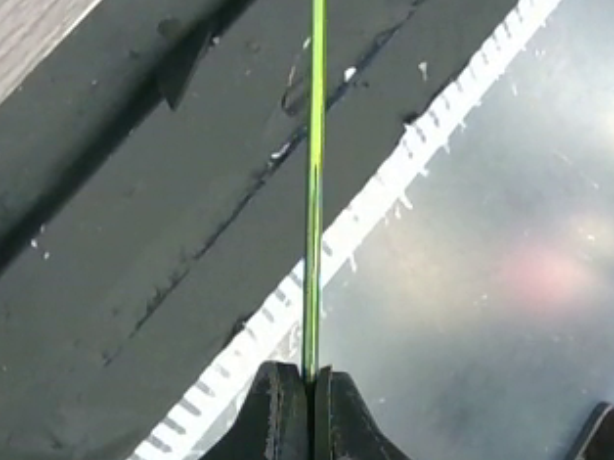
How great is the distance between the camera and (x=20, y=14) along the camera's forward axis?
10.62 inches

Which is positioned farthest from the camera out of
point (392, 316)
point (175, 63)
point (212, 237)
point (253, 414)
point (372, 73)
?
point (392, 316)

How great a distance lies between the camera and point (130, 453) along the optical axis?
1.124 ft

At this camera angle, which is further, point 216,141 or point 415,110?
point 415,110

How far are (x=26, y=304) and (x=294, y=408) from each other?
0.214 metres

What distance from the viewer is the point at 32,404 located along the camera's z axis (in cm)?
30.9

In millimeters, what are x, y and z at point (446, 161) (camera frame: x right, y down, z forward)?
(75, -36, 413)

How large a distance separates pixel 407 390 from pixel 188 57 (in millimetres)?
238

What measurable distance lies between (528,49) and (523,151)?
0.058m

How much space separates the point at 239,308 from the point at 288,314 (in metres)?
0.030

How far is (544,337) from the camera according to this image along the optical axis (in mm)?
521

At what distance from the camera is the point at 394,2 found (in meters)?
0.363

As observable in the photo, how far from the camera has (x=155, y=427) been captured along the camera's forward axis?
1.141ft

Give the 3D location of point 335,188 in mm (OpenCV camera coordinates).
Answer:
(14, -19, 371)

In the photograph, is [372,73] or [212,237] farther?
[372,73]

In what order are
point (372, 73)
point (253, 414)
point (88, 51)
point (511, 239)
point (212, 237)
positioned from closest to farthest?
1. point (253, 414)
2. point (88, 51)
3. point (212, 237)
4. point (372, 73)
5. point (511, 239)

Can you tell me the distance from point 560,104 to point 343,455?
0.408 m

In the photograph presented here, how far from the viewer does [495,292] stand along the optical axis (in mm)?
473

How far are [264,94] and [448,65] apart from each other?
0.109 meters

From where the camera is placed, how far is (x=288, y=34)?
13.18 inches

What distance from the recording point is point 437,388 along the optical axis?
465 mm

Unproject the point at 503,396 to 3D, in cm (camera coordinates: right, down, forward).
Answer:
(13.3, 11.2, 51.0)

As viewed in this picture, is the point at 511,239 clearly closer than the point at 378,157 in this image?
No
